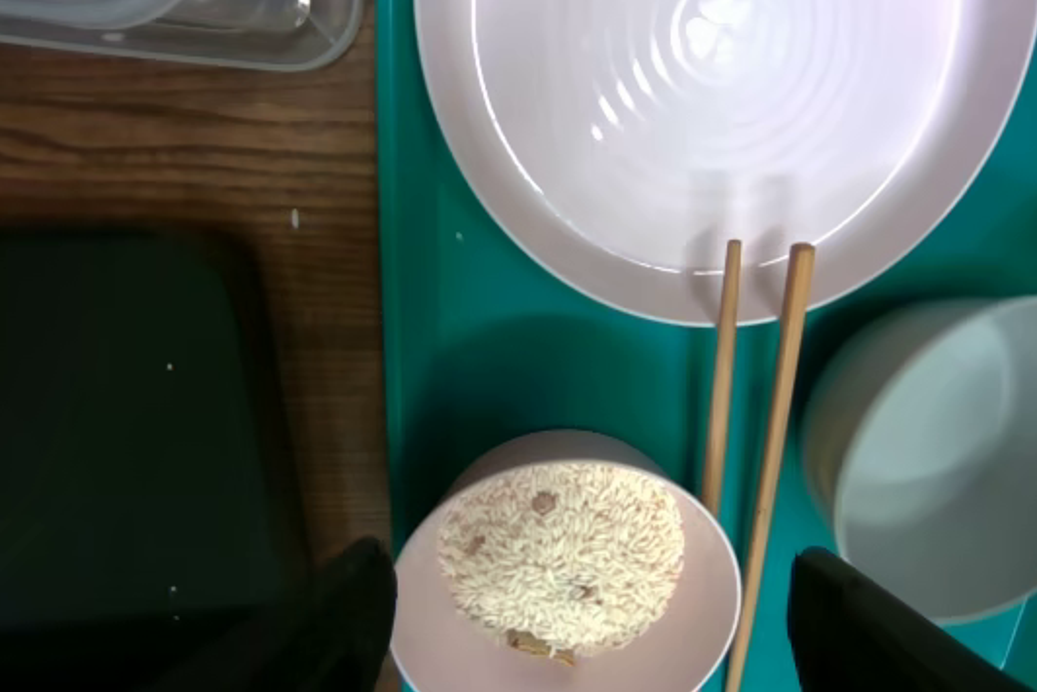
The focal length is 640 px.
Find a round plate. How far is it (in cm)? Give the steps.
Location: (673, 123)
Edges: (457, 160), (983, 160)
Span in pixels = 983 - 457 = 526 px
Real span ≈ 16.7 cm
Depth = focal length * real span / span in pixels = 640 * 16.7 / 526 = 20.3 cm
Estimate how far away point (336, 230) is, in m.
0.210
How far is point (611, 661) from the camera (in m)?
0.250
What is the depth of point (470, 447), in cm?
23.8
